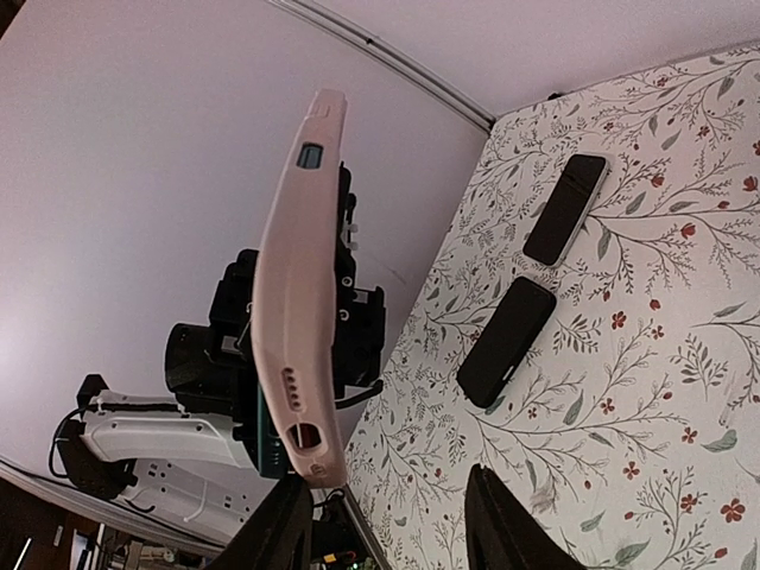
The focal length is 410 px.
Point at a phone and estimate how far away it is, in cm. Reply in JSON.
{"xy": [524, 311], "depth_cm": 42.7}
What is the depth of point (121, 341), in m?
0.579
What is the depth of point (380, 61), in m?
0.676
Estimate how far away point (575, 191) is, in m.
0.429
